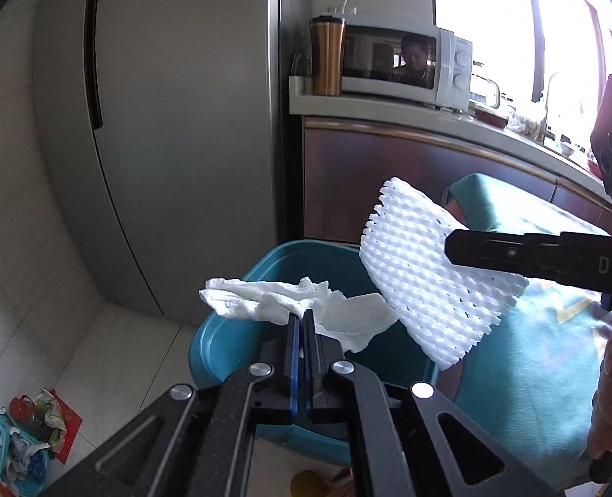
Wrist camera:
Q: Determine whether pixel [501, 211] is positioned at a distance of less than 20 centimeters from the camera.
Options: No | Yes
A: No
Q: Ranking pixel [194, 419] and pixel [377, 138] by distance from the camera, which comes out farther?
Options: pixel [377, 138] | pixel [194, 419]
A: pixel [377, 138]
Q: For my depth test, please say which of pixel [102, 199] and pixel [133, 336] is the farther object.
Options: pixel [133, 336] | pixel [102, 199]
A: pixel [133, 336]
Q: Would pixel [256, 288] be more than 8 centimeters from the camera in this shot?
Options: Yes | No
A: Yes
Q: Report the depth value at pixel [289, 176].
Options: 32 centimeters | 103 centimeters | 58 centimeters
A: 58 centimeters
Q: Measure how far pixel [501, 211] and pixel [256, 288] are from each other.
Options: 32 centimeters | 15 centimeters
A: 32 centimeters
Q: Find the distance between pixel [102, 199] and pixel [377, 138].
Options: 43 centimeters | 76 centimeters
A: 76 centimeters
